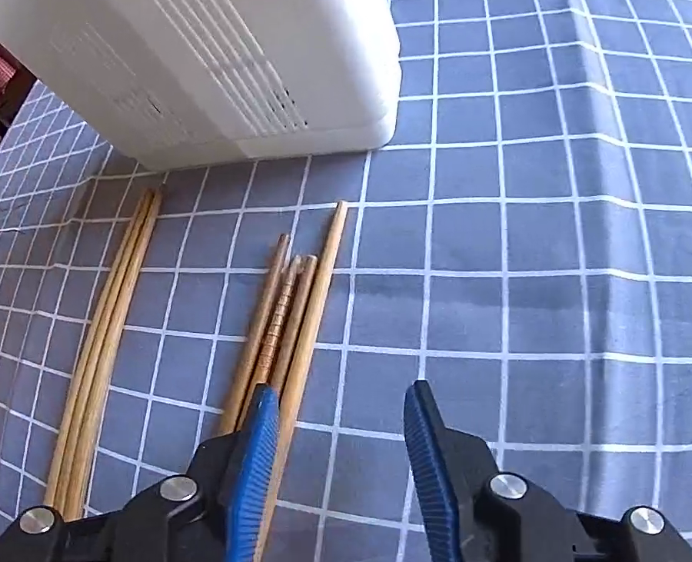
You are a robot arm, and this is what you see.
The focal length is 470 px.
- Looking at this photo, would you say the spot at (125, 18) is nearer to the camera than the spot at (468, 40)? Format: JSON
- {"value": true}
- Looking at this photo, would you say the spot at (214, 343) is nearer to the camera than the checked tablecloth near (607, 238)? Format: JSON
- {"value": false}
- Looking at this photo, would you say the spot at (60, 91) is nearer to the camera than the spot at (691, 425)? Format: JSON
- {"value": false}
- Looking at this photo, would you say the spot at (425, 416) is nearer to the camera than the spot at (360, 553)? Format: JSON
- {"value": true}
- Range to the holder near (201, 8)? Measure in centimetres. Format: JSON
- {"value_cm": 12.2}
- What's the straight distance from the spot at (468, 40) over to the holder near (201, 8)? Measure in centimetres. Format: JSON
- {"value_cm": 13.1}
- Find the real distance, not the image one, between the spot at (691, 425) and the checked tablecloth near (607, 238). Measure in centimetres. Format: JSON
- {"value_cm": 6.8}
